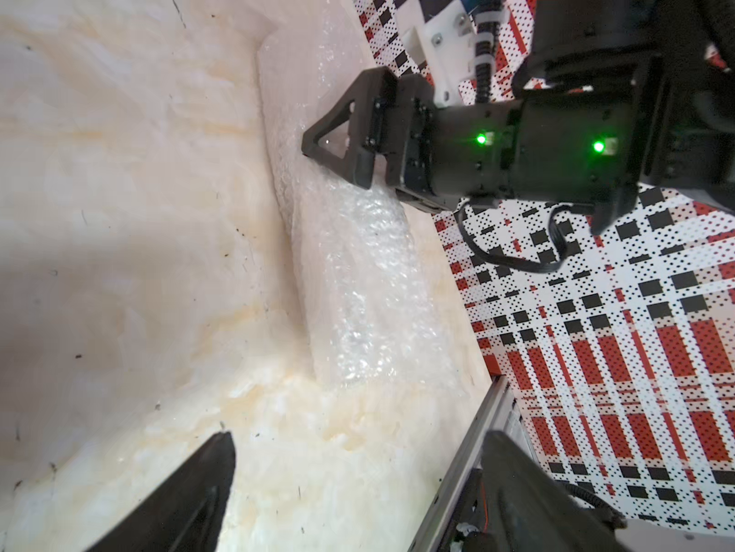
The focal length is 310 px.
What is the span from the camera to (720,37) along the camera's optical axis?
0.135m

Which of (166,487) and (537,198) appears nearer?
(166,487)

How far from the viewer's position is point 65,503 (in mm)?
132

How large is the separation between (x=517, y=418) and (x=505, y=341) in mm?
124

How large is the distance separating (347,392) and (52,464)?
190mm

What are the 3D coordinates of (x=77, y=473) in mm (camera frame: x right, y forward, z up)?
(-133, 137, -84)

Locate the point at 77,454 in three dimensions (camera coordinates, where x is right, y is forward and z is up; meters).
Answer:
(-0.134, 0.138, -0.077)

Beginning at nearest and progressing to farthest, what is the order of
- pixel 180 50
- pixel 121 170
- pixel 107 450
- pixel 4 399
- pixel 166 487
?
pixel 166 487, pixel 4 399, pixel 107 450, pixel 121 170, pixel 180 50

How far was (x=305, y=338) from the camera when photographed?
256mm

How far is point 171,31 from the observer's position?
239 mm

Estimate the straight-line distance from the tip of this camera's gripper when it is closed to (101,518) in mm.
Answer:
138

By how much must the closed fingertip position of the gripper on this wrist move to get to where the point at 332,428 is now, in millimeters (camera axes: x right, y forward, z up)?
(-25, 157, -66)

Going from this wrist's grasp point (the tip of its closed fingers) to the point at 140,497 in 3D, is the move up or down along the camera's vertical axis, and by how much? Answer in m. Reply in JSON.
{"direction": "down", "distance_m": 0.054}

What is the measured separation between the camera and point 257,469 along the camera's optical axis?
0.650 ft

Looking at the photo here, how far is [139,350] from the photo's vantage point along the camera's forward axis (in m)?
0.167

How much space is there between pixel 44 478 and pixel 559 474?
2.257 feet

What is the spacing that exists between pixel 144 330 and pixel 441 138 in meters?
0.213

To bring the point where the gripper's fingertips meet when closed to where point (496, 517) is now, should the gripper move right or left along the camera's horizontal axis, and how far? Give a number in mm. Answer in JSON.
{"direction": "right", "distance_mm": 39}

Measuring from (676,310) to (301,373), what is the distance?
50.9cm

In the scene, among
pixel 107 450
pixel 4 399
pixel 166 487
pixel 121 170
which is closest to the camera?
pixel 166 487

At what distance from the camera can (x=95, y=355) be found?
0.152m

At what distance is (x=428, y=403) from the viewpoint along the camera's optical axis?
36.7cm

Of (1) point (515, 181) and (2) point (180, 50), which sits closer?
(1) point (515, 181)

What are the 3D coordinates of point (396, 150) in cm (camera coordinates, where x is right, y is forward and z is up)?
(1.9, 20.2, 7.7)

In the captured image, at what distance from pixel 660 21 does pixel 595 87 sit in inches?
1.18

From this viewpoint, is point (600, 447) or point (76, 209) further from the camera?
point (600, 447)

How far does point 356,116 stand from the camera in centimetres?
20.7
